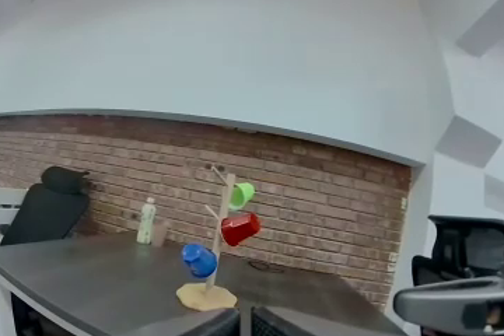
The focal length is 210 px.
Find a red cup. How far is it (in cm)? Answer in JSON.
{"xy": [237, 228], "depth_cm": 48.7}
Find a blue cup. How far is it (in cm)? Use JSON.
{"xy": [200, 258], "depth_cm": 45.7}
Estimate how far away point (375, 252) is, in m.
1.029
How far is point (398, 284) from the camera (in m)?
0.955
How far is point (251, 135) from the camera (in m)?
1.127
